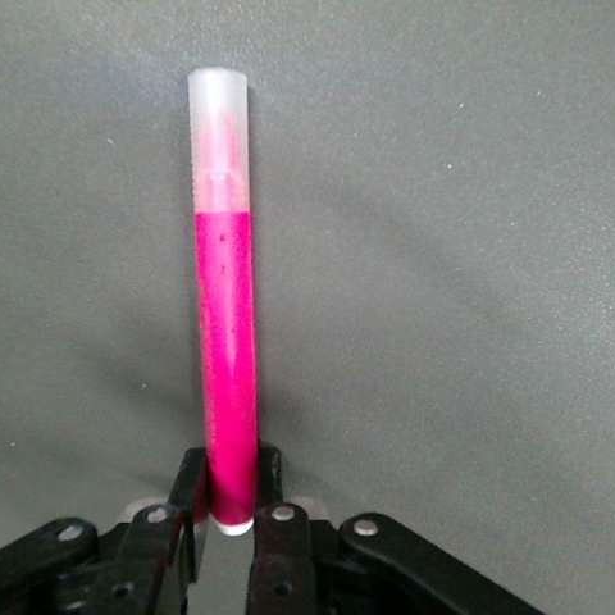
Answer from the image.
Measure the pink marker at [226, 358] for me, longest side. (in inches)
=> 5 in
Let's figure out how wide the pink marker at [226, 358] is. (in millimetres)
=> 15 mm
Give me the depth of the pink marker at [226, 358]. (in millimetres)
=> 136 mm
